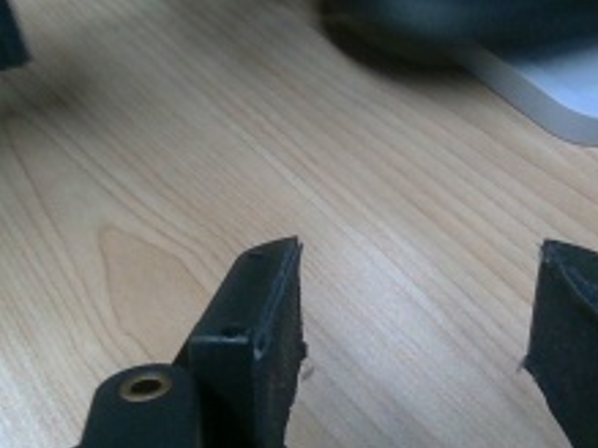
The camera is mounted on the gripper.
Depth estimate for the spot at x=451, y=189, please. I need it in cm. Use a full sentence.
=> From the lens, the spot at x=451, y=189 is about 18.2 cm away.
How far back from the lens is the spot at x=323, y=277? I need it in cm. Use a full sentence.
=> Looking through the camera, the spot at x=323, y=277 is about 16.1 cm away.
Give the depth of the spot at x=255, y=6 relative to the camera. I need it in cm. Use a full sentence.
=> Looking through the camera, the spot at x=255, y=6 is about 23.8 cm away.
